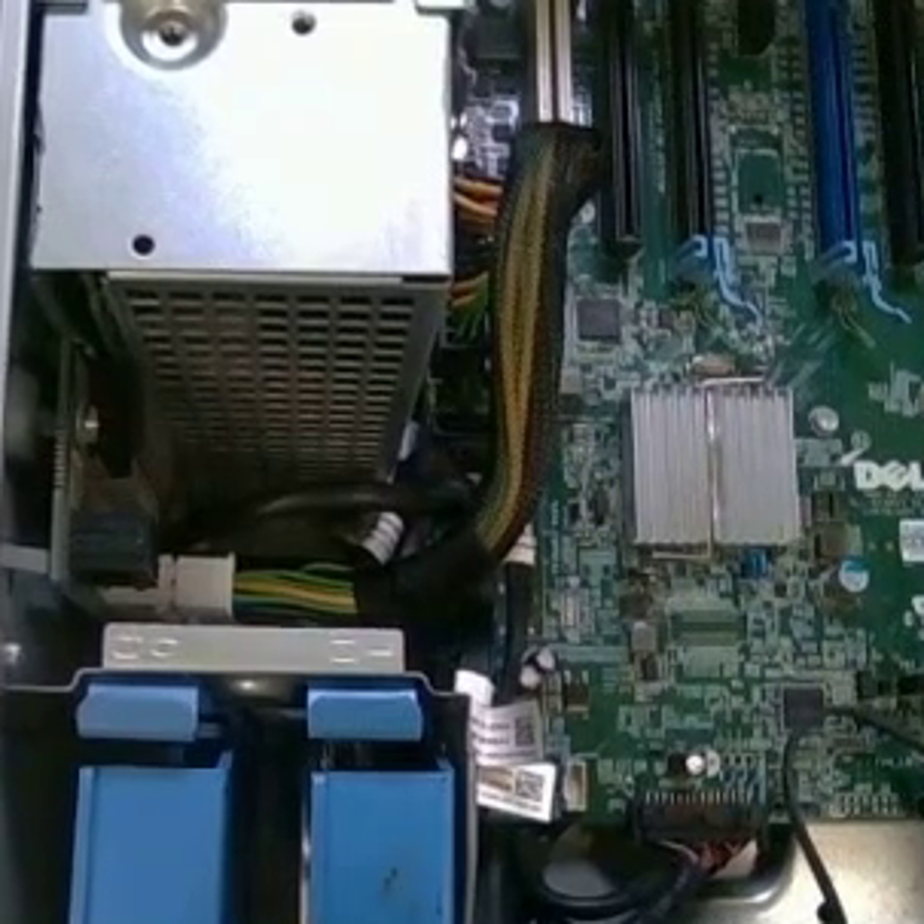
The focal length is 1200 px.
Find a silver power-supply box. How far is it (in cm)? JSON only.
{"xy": [251, 1], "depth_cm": 18.2}
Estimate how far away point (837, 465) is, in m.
0.324
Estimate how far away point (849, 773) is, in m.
0.311
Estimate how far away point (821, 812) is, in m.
0.309
